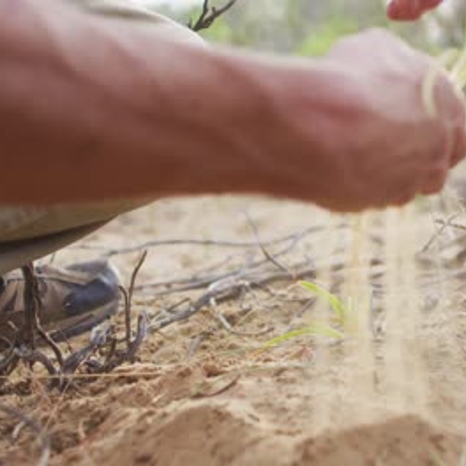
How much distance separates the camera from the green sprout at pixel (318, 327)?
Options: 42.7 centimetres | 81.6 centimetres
81.6 centimetres

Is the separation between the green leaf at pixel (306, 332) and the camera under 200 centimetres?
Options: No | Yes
Yes

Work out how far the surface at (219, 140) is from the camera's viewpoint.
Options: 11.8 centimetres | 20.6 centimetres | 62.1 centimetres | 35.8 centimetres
62.1 centimetres

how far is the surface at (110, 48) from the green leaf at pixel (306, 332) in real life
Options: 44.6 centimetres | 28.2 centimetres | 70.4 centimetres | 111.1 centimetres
28.2 centimetres

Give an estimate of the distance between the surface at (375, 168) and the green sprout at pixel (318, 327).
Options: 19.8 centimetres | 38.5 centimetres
19.8 centimetres

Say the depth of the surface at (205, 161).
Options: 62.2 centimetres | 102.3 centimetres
62.2 centimetres

